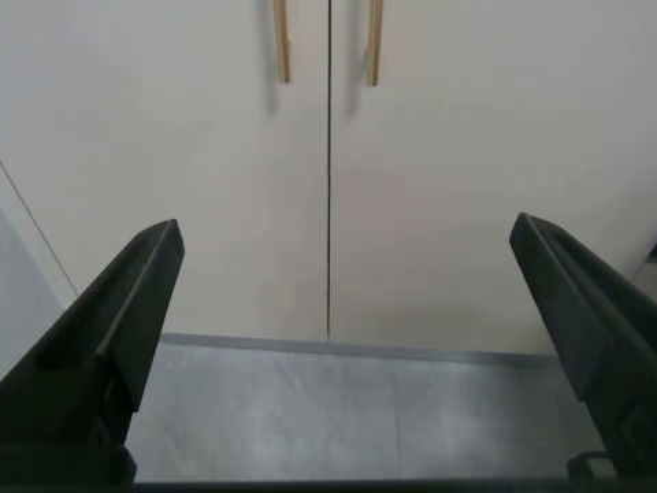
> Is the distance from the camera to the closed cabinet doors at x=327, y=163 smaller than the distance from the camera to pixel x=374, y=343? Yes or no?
yes
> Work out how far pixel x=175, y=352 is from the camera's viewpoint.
30.5 in
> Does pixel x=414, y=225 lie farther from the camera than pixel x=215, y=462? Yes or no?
no
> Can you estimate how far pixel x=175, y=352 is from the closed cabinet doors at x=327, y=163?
19.4 in
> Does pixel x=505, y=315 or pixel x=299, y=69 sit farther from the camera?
pixel x=505, y=315
